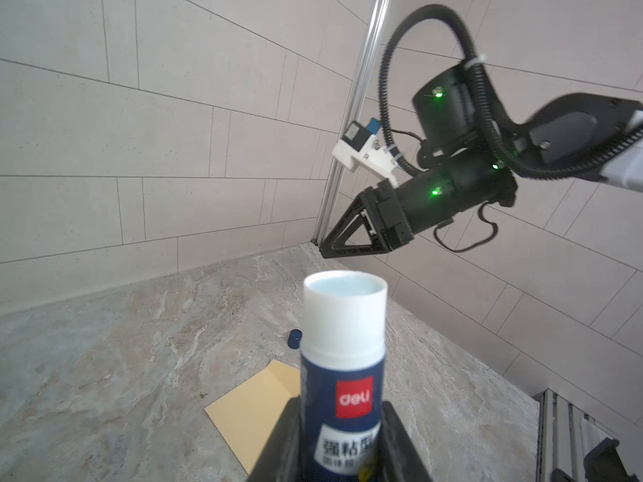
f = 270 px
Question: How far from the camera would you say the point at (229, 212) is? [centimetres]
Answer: That's 67.1 centimetres.

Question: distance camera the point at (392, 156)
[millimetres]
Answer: Maybe 323 millimetres.

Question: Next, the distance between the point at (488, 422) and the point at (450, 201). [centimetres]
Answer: It comes to 43.5 centimetres.

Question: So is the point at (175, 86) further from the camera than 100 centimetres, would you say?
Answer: no

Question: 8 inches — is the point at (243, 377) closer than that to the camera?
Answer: no

